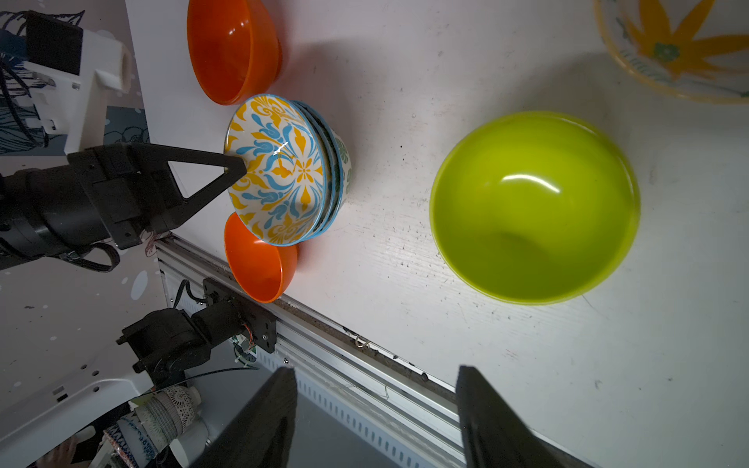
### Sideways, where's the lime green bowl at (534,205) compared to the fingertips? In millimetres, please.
117 millimetres right.

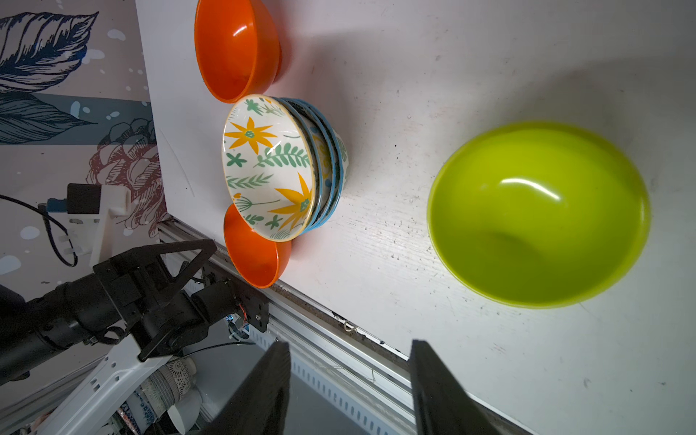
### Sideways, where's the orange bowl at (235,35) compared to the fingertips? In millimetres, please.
137 millimetres left.

